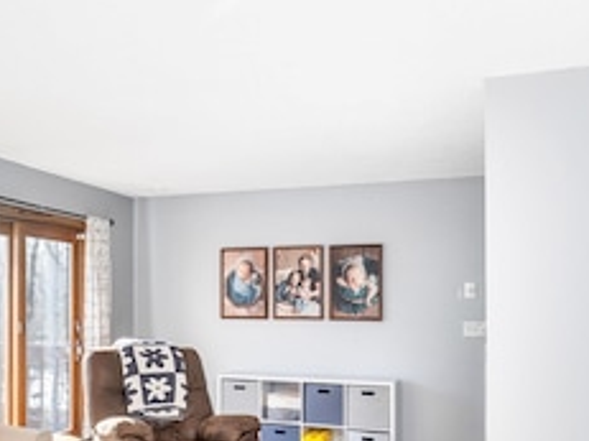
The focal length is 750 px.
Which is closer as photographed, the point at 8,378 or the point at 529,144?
the point at 529,144

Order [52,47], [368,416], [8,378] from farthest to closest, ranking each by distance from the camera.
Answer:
1. [368,416]
2. [8,378]
3. [52,47]

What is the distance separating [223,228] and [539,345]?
3791mm

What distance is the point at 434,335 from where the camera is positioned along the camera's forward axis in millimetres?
6355

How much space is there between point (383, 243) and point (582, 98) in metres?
3.04

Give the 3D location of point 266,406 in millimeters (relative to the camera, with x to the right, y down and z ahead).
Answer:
(-246, 1589, 6353)

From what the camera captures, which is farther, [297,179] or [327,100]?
[297,179]

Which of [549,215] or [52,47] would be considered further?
[549,215]

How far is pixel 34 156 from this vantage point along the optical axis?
5034 millimetres

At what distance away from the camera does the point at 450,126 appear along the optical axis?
472cm

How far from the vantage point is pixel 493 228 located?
11.9ft

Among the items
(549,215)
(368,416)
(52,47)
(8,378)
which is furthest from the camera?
(368,416)

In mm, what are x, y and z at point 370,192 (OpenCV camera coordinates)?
(579, -197, 6608)

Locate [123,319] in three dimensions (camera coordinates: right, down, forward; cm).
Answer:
(-156, 90, 669)

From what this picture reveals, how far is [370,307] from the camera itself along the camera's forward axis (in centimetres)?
647

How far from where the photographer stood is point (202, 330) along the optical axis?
6.79 metres

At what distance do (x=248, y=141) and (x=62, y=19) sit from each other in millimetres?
2190

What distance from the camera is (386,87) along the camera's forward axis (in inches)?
152

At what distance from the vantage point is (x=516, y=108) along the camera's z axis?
3.67 meters

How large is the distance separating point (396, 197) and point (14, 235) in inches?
122

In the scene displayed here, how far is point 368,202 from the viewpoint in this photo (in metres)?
6.60

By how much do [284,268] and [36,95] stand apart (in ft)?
11.2

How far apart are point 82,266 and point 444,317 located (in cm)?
297
